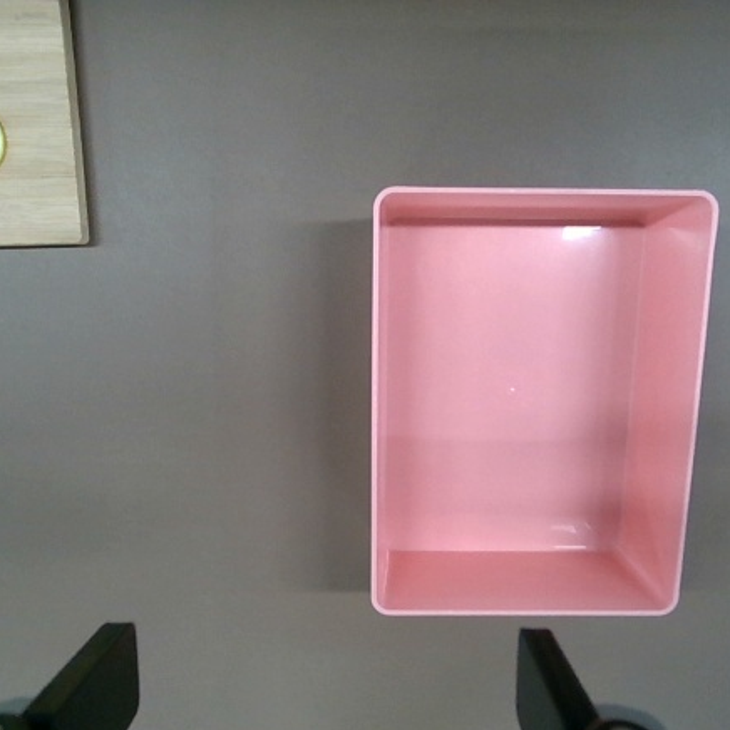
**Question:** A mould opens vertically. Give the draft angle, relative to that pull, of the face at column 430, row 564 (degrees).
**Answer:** 2

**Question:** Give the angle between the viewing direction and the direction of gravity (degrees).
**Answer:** 8

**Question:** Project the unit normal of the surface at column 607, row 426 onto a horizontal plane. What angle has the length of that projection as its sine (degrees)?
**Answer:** 1

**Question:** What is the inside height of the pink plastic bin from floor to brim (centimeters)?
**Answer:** 9.8

